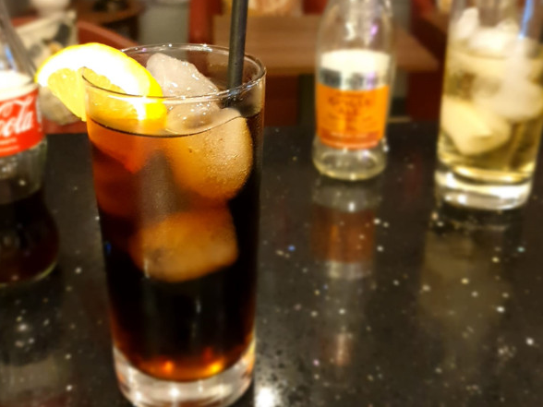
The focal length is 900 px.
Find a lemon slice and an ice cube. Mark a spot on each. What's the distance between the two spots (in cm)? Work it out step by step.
Lemon slice: pixel (105, 79), depth ≈ 35.7 cm
Ice cube: pixel (186, 245), depth ≈ 36.2 cm
Gap in the image plane ≈ 7.3 cm
Depth gap = 36.2 − 35.7 = 0.5 cm
Total distance = √(gap in the image plane² + depth gap²) = √(7.3² + 0.5²) = 7.3 cm
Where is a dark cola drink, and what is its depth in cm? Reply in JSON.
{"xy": [176, 253], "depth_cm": 36.3}
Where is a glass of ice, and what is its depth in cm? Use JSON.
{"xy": [497, 82], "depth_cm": 51.0}
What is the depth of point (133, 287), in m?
0.371
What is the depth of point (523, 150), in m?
0.517
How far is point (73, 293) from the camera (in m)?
0.444
